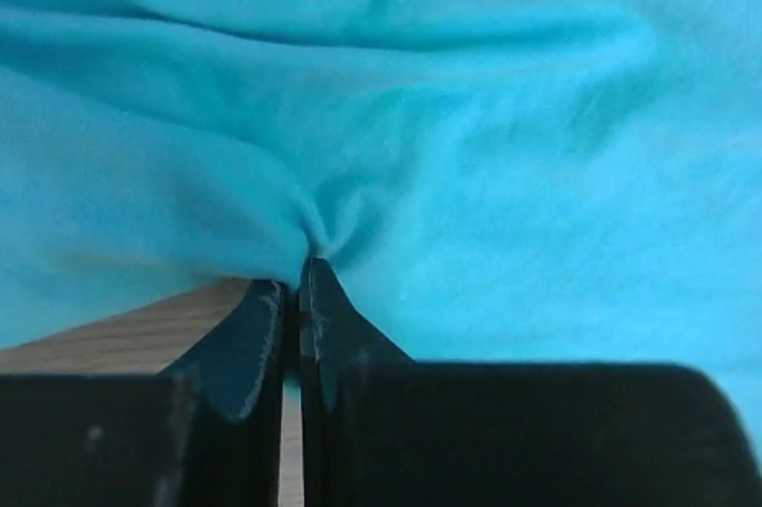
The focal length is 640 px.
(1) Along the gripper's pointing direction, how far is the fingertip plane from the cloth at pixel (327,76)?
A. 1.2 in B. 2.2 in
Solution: A
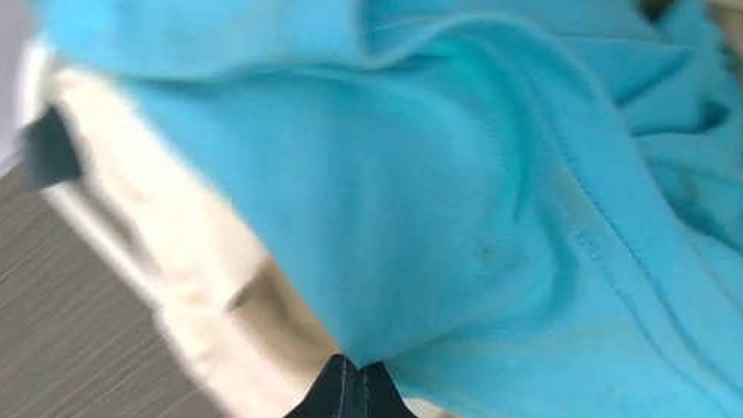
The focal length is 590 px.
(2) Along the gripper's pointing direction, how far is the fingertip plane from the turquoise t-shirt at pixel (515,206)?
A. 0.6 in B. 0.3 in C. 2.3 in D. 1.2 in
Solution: D
